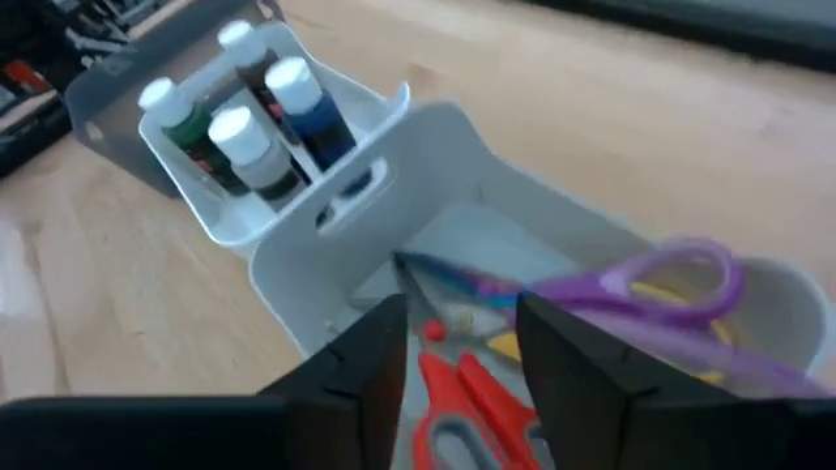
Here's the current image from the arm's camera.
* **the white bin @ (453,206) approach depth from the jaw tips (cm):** 17.3
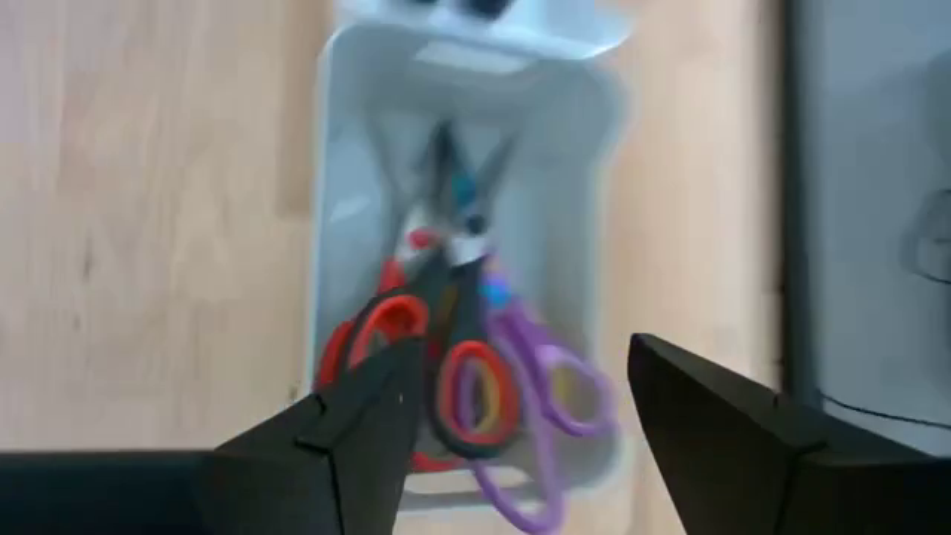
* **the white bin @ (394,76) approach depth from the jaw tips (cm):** 14.3
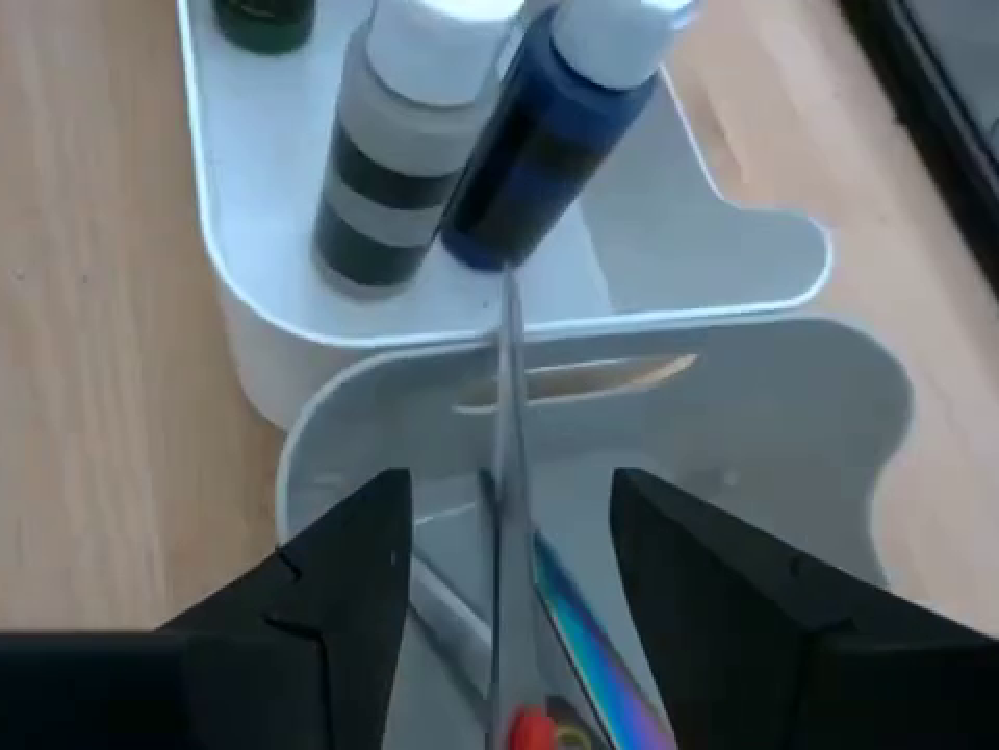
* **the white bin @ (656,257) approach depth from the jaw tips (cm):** 10.8
